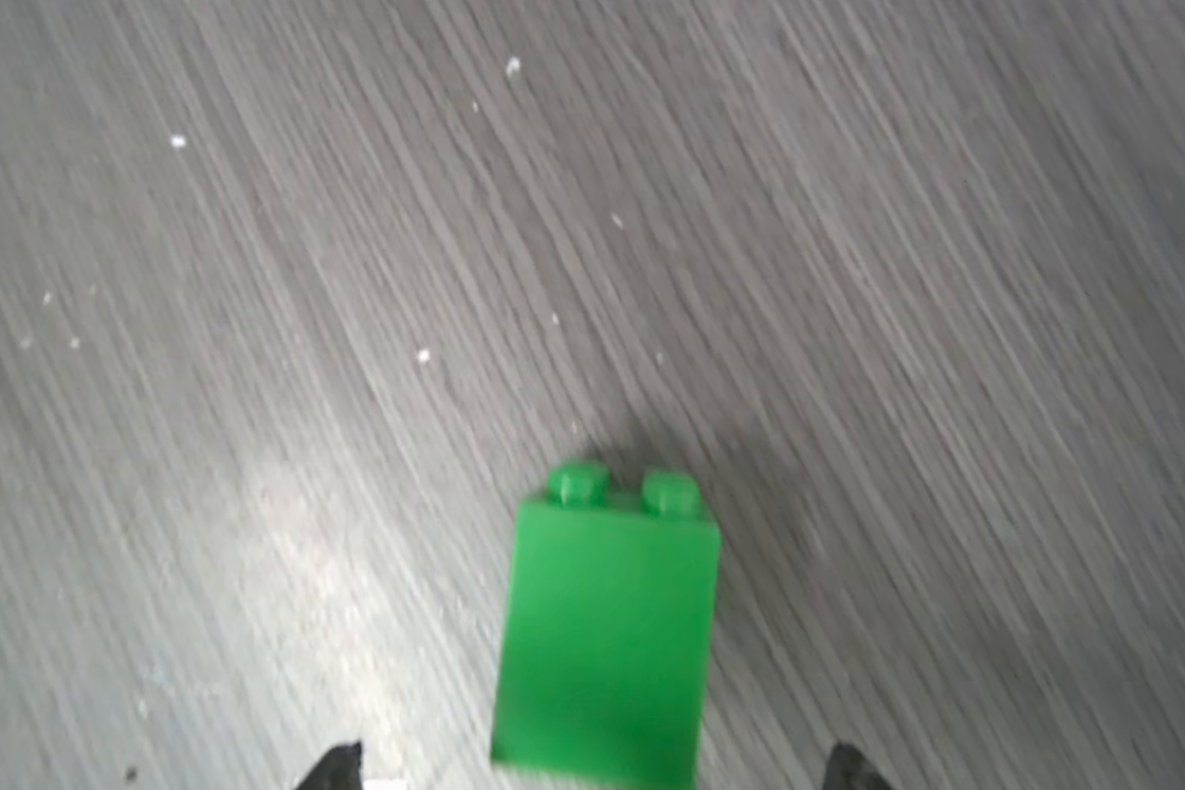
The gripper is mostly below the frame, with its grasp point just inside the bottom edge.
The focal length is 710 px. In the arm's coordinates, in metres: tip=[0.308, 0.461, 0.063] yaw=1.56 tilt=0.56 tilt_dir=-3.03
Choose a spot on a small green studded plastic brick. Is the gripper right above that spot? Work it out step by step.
Small green studded plastic brick: at (615, 555)
Where the gripper would land: (615, 752)
Offset right in the image: about 0.000 m
Offset up in the image: about 0.026 m
Image right, in the arm's axes = (cos(yaw), sin(yaw)) = (cos(1.56), sin(1.56)) = (0.011, 1.000)
Image up, in the arm's axes = (-sin(yaw), cos(yaw)) = (-1.000, 0.011)
Move = offset right * image right + offset up * image up = 0.000 * (0.011, 1.000) + 0.026 * (-1.000, 0.011) = (-0.026, 0.000) m
Target = tip + move = (0.308, 0.461) + (-0.026, 0.000) = (0.282, 0.461) m
Distance to move = sqrt((-0.026)^2 + 0.000^2) = 0.026 m
Lined up (within 0.02 m)? 0.026 >= 0.02, so no
